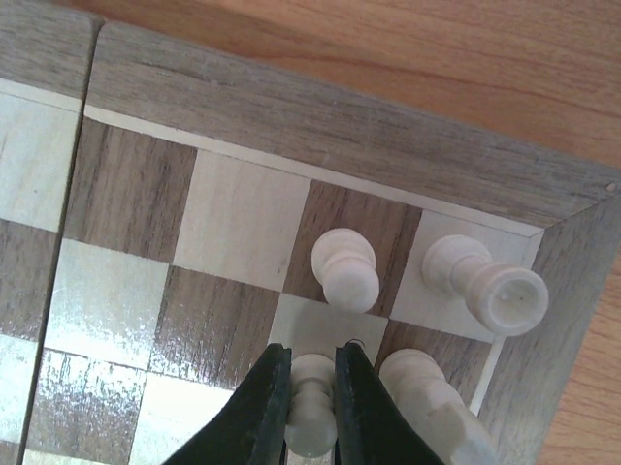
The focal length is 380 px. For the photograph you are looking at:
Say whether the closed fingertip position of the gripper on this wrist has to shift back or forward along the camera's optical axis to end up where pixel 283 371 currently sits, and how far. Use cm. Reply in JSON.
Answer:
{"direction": "back", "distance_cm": 1.9}

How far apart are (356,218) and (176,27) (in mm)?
80

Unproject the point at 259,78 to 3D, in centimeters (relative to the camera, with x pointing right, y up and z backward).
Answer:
(-1.2, 3.7, -9.2)

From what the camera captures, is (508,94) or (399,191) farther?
(508,94)

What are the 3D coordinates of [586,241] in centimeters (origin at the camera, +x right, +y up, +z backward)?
(7.3, -0.3, -10.0)

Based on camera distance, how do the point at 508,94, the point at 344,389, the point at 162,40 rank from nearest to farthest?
1. the point at 344,389
2. the point at 162,40
3. the point at 508,94

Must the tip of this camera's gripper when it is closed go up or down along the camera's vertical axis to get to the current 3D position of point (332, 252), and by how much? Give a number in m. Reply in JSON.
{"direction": "up", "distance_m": 0.029}

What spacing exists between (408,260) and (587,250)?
1.90 inches

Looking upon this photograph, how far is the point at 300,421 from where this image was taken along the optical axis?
8.0 centimetres

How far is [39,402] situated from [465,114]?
14.9cm

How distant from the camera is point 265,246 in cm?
9.8

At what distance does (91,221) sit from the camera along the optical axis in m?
0.096

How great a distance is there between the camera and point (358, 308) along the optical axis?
0.247ft

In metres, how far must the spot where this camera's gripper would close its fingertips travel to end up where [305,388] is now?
0.007

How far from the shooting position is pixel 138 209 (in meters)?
0.096

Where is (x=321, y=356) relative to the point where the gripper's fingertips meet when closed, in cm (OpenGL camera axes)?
(0.2, 0.0, -0.6)

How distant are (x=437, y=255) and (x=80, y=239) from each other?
0.091 meters

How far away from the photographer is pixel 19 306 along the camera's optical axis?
99 mm

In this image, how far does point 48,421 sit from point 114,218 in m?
0.061

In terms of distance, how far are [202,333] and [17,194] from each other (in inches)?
2.29

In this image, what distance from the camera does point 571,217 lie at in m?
0.099

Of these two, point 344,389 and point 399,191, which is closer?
point 344,389

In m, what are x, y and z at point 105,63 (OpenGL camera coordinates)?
(-0.049, 0.041, -0.090)

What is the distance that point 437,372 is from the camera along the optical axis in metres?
0.094

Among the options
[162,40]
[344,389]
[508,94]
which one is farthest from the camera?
[508,94]

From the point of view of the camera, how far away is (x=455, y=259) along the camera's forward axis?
89mm

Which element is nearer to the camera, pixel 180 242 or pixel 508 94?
pixel 180 242
